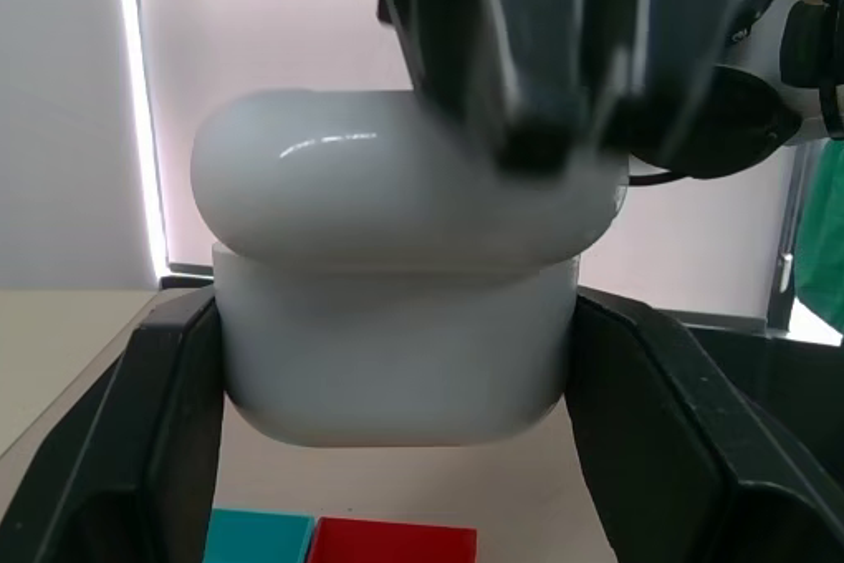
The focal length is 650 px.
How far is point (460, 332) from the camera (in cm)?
8.4
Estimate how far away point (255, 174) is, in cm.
7.3
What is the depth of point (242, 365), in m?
0.09
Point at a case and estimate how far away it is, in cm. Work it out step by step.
Location: (394, 288)
Edges: (214, 268), (578, 268)
Span in pixels = 578 - 214 = 364 px
True span ≈ 4.8 cm
Distance from the camera = focal length * true span / span in pixels = 650 * 4.8 / 364 = 8.6 cm
